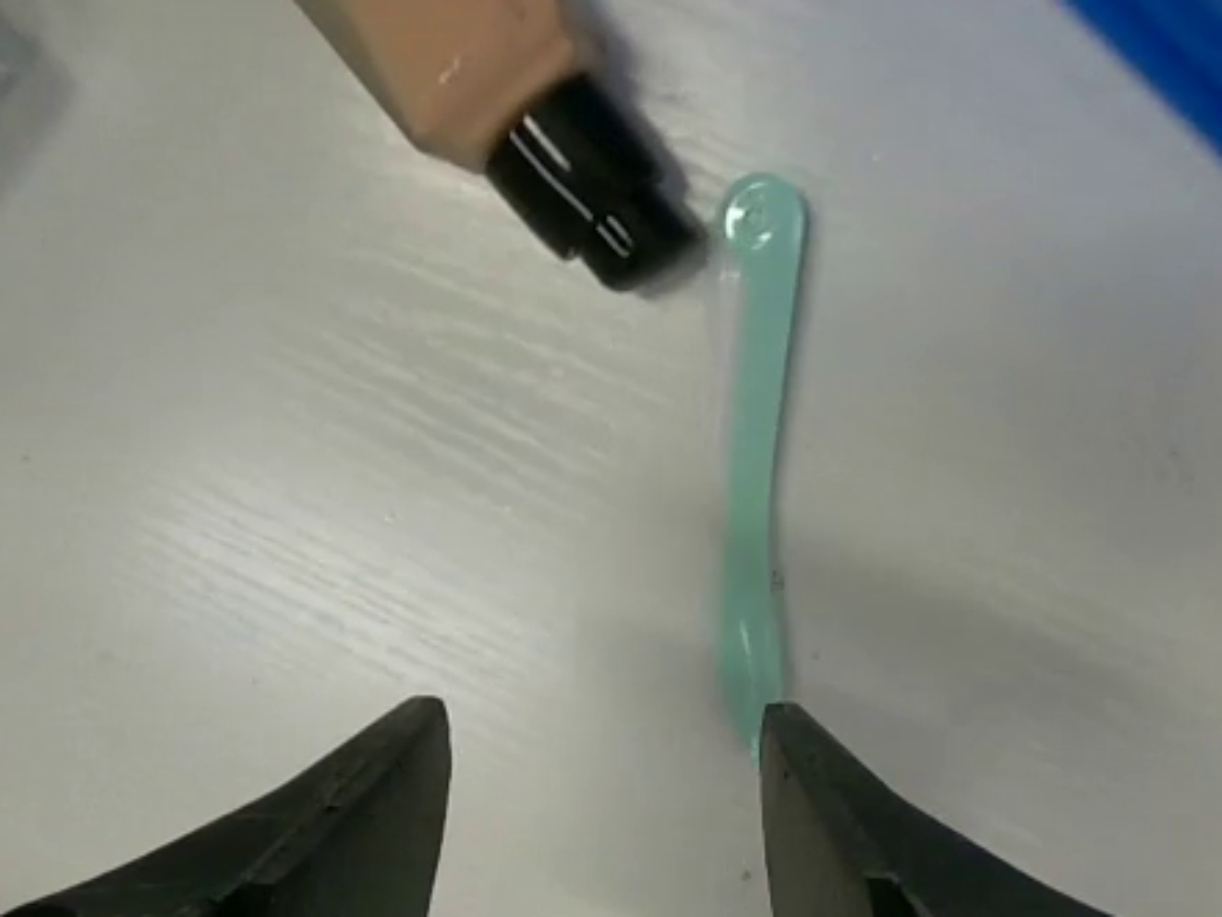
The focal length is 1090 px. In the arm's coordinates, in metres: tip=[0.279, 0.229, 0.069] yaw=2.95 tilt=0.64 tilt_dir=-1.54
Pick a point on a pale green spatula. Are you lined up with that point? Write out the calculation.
Pale green spatula: at (752, 455)
Going straight down, the gripper lands at: (664, 607)
Error right in the picture ≈ 0.016 m
Error up in the picture ≈ 0.030 m
Picture right, in the arm's axes = (cos(yaw), sin(yaw)) = (cos(2.95), sin(2.95)) = (-0.982, 0.190)
Picture up, in the arm's axes = (-sin(yaw), cos(yaw)) = (-0.190, -0.982)
Move = error right × picture right + error up × picture up = 0.016 × (-0.982, 0.190) + 0.030 × (-0.190, -0.982) = (-0.021, -0.026) m
Target = tip + move = (0.279, 0.229) + (-0.021, -0.026) = (0.258, 0.203) m
Distance to move = √((-0.021)² + (-0.026)²) = 0.033 m
Lined up (within 0.02 m)? 0.033 ≥ 0.02, so no
